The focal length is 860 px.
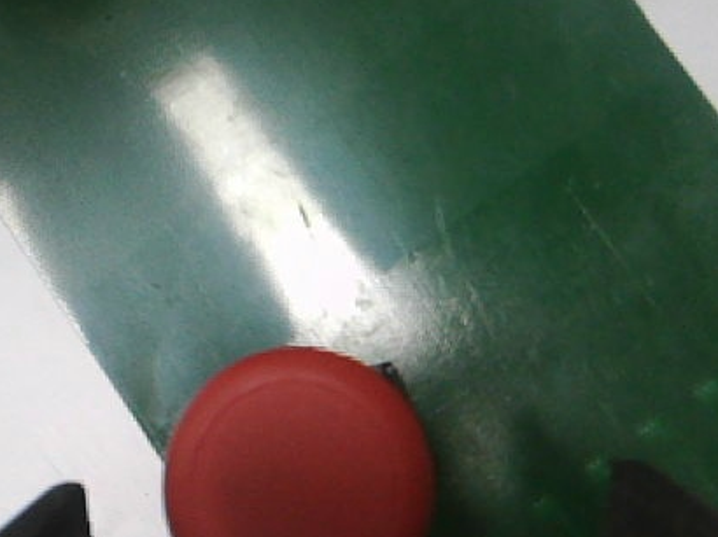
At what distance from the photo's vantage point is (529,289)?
0.194 meters

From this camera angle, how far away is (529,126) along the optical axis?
19.9cm

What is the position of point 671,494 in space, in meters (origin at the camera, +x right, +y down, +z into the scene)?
(0.037, 0.027, 0.102)

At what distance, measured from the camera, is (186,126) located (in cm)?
20.3

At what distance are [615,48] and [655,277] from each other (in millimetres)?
53

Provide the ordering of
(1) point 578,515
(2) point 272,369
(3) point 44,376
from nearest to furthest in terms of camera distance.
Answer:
(2) point 272,369
(1) point 578,515
(3) point 44,376

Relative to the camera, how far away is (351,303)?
195mm

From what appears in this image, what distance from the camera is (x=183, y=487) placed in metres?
0.122

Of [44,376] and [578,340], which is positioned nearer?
[578,340]

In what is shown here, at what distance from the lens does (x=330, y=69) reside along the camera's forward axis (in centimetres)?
20.3

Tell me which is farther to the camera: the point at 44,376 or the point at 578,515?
the point at 44,376

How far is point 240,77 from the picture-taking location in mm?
204

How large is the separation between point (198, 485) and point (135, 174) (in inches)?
3.96

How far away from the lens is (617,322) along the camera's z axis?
19.2 cm

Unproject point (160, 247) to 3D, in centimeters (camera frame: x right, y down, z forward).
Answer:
(-4.6, -0.5, 19.9)

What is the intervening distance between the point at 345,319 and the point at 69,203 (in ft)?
0.230

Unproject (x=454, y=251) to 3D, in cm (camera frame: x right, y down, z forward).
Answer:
(2.2, -0.4, 19.6)

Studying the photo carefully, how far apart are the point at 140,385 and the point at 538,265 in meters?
0.094

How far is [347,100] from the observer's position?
202mm

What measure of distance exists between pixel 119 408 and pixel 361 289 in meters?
0.109

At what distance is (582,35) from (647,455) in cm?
9.5

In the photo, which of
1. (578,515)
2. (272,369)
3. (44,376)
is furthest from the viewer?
(44,376)
